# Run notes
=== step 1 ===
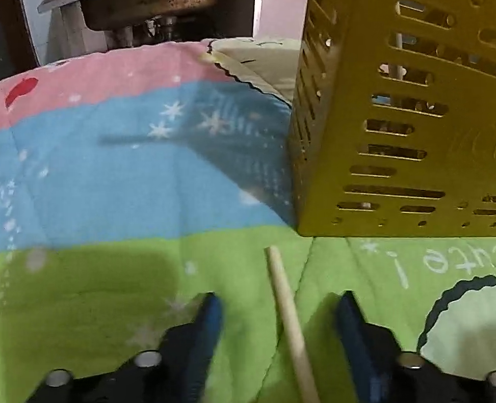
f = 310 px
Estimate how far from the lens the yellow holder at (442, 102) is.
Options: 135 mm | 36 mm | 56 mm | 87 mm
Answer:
87 mm
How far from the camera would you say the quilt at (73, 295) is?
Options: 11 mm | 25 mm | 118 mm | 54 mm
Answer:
118 mm
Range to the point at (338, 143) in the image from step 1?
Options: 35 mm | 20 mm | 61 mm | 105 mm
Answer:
105 mm
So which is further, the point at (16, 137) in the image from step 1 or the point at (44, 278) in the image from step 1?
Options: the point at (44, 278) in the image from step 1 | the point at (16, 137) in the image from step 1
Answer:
the point at (16, 137) in the image from step 1
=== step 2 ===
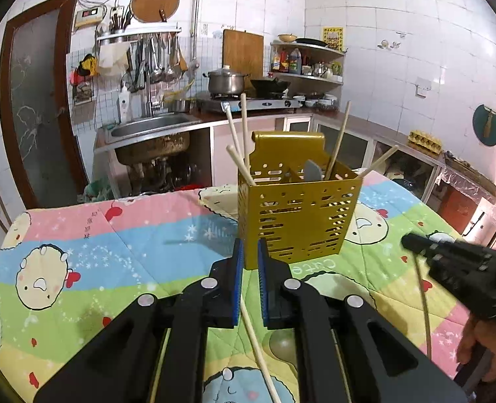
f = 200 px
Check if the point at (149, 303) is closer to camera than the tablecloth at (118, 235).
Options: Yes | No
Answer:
Yes
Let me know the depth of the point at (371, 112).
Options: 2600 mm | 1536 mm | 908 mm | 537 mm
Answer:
1536 mm
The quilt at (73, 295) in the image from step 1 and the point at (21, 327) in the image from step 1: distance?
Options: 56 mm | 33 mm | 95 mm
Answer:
33 mm
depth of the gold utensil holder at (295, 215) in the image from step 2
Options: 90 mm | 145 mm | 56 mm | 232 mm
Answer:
232 mm
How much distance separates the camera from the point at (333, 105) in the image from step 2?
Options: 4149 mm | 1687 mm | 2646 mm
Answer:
1687 mm
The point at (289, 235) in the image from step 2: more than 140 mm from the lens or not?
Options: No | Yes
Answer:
Yes
